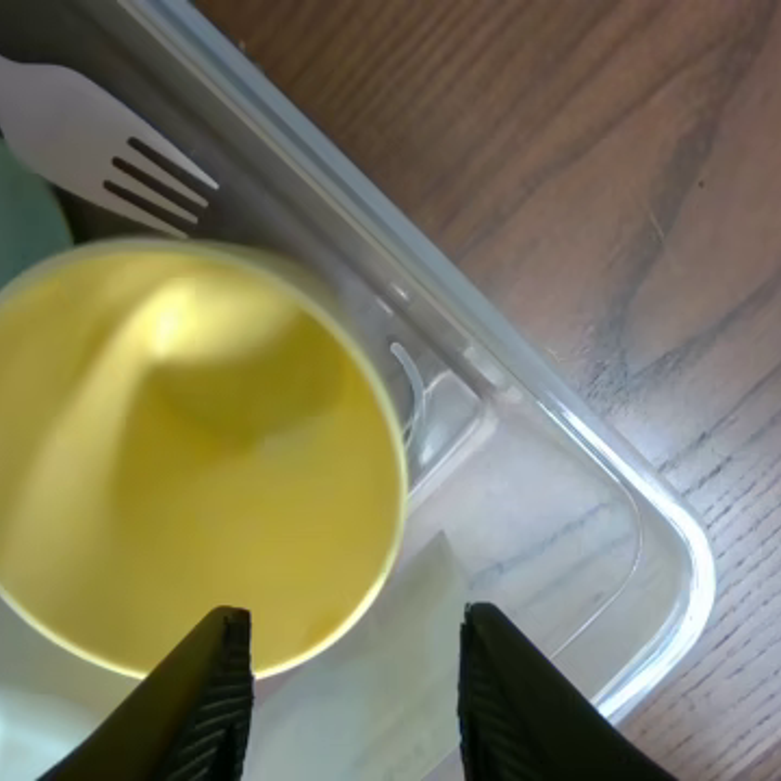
Up or down from the gripper's aim in the wrist cam: how far to the white fork seen at (77,133)?
up by 53mm

Exercise: find the lateral displacement from the fingertips to the white fork seen at (77,133).
left by 68mm

Advance the TCP 300mm along its approach direction: would it remain short of the white fork seen at (77,133)?
no

